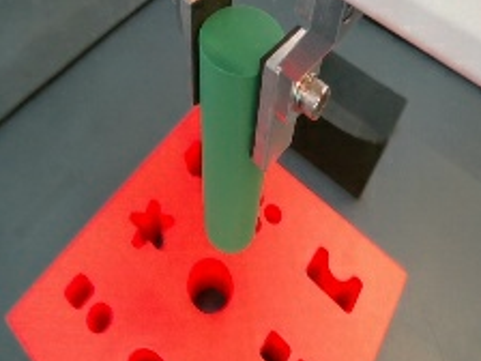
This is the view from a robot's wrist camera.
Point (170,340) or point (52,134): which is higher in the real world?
point (170,340)
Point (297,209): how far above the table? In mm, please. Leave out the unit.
49
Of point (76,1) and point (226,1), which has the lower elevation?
point (76,1)
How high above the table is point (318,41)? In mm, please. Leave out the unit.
235
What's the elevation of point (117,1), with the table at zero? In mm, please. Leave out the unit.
23
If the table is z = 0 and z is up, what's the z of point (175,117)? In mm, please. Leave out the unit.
0
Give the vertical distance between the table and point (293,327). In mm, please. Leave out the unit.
49
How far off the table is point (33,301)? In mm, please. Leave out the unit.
49
